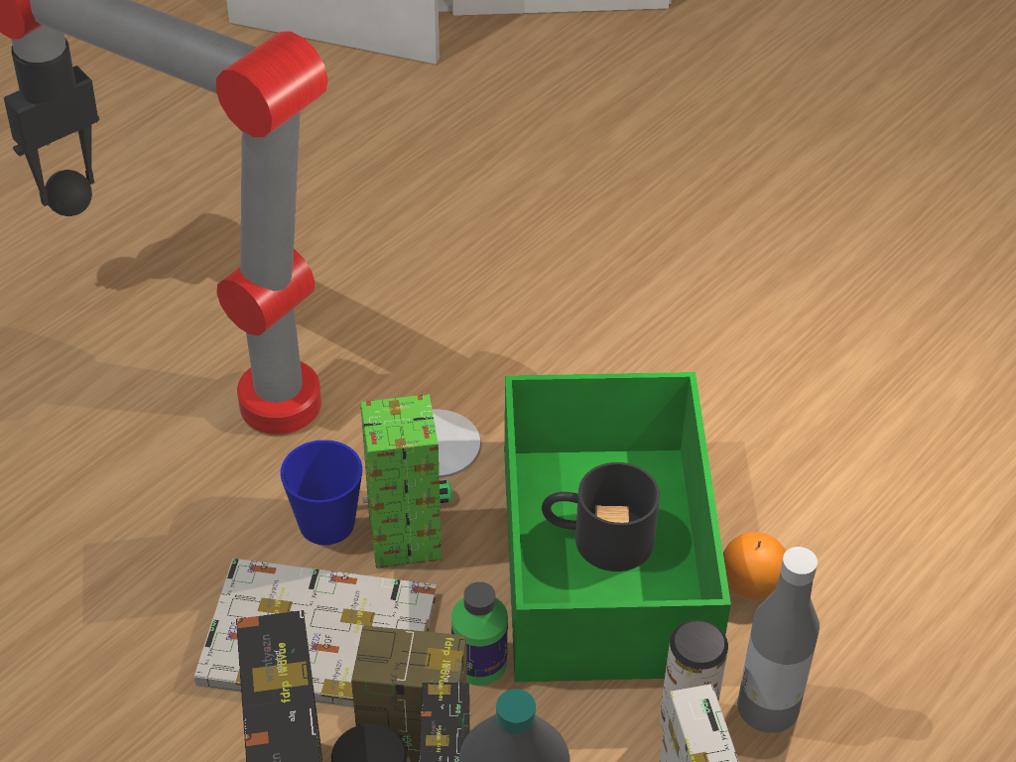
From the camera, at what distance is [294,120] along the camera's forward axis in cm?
159.6

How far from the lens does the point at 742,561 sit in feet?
5.638

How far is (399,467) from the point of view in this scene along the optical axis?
167.1cm

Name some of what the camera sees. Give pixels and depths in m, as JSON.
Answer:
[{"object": "bottle", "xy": [482, 632], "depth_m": 1.625}, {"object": "box", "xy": [402, 479], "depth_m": 1.684}]

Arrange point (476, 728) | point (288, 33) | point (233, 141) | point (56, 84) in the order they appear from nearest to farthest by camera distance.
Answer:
point (476, 728), point (288, 33), point (56, 84), point (233, 141)

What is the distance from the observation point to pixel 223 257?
210.2 centimetres

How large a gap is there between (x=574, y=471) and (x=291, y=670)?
51.9cm

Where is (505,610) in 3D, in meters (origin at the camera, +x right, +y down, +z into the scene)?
(-0.002, 0.219, 1.646)

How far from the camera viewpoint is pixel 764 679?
159.2 cm

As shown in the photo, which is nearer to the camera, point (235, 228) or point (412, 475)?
point (412, 475)

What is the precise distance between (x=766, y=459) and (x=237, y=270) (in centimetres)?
60.6

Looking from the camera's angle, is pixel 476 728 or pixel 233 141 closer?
pixel 476 728

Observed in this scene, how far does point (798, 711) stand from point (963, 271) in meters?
0.695

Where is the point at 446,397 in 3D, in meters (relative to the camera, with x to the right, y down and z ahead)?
(-0.069, 0.018, 1.946)

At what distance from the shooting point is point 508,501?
177.5 centimetres

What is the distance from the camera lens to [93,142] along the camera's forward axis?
7.388 ft

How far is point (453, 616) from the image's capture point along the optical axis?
1.640 metres

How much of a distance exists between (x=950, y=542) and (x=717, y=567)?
1.038ft
